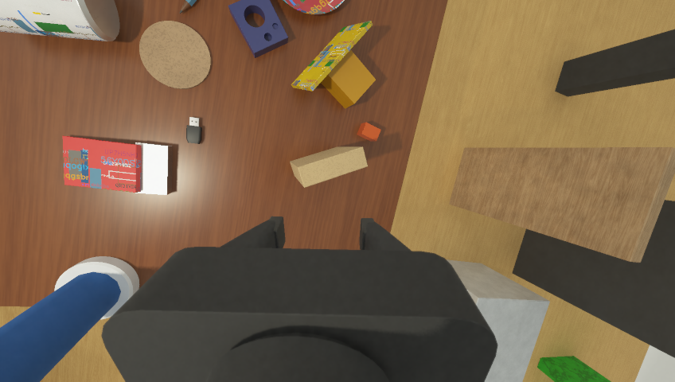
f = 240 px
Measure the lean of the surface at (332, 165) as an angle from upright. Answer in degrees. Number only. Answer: 90
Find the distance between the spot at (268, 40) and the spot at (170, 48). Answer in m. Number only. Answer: 0.13
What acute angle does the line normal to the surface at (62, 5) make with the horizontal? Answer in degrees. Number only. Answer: 57
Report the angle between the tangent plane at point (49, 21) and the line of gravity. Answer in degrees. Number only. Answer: 30
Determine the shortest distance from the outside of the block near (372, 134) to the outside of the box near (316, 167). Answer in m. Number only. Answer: 0.04
